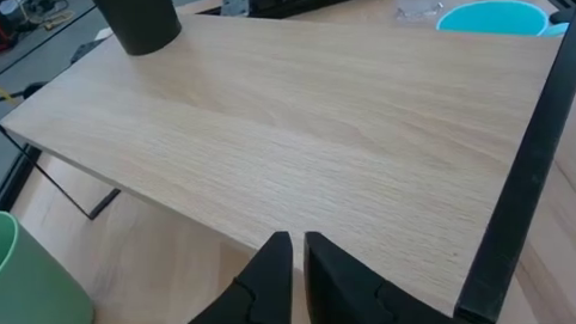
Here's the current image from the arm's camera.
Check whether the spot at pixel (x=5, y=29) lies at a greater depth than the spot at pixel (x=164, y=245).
yes
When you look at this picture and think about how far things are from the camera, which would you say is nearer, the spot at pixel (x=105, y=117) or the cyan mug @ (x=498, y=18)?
the spot at pixel (x=105, y=117)
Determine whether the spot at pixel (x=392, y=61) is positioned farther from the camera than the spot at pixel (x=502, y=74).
yes
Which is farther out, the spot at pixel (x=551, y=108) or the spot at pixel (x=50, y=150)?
the spot at pixel (x=50, y=150)
